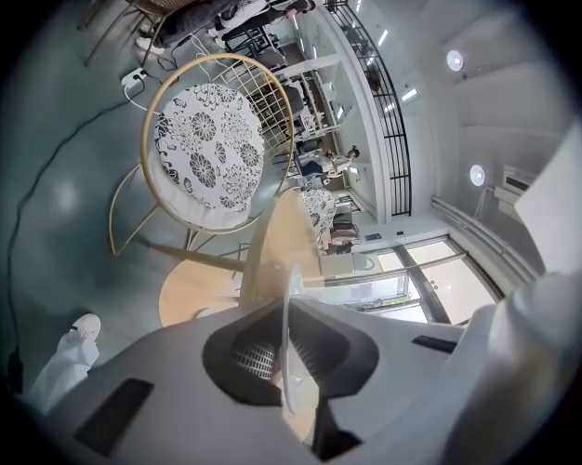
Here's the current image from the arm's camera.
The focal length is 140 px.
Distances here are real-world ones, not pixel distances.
Give an estimate of the distance between the spot at (363, 212) and the spot at (415, 267).
Answer: 2.7 metres.
Where along the depth axis is the spot at (222, 289), counting from the camera?
Answer: 0.6 metres.
In this picture, how far from the camera is the spot at (392, 267)?
Answer: 2.9 metres.
Is the gap between the camera and the spot at (380, 119) smaller than 1.7 metres? Return a boolean.
Answer: False
Which is closest to the camera between the spot at (415, 267) and the spot at (331, 148)?
Answer: The spot at (415, 267).
depth check: the spot at (363, 212) beyond the spot at (391, 275)? Return a boolean.
Answer: True
